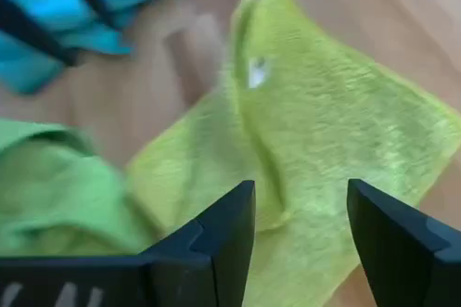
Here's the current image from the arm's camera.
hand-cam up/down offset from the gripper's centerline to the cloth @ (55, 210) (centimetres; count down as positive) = +4.7
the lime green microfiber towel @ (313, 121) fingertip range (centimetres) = 7.2
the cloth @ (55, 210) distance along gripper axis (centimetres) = 5.9
